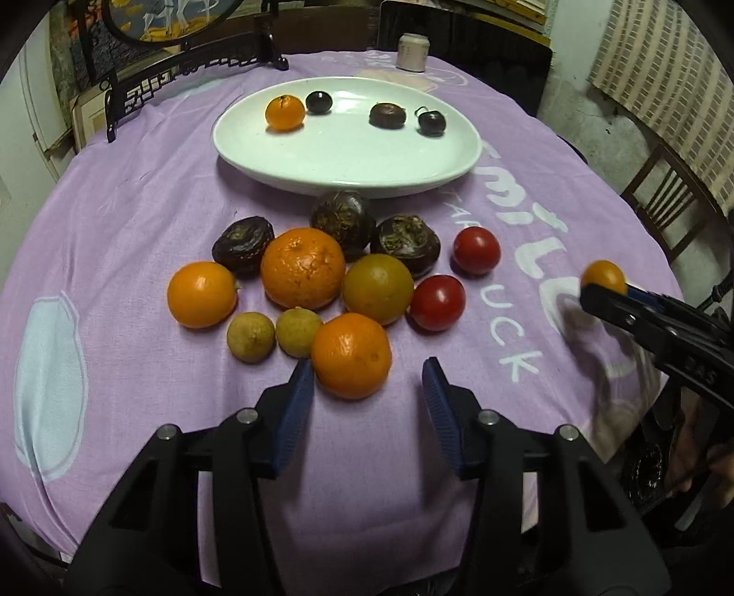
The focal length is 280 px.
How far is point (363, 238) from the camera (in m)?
0.16
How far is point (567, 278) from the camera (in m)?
0.19
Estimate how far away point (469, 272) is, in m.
0.17
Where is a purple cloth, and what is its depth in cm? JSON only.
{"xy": [368, 510], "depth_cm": 9.7}
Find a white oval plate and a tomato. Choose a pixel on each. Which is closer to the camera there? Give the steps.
White oval plate: pixel (337, 150), depth ~ 23.6 cm
Tomato: pixel (439, 296), depth ~ 13.9 cm
Depths: 13.9 < 23.6
Closer to the camera: tomato
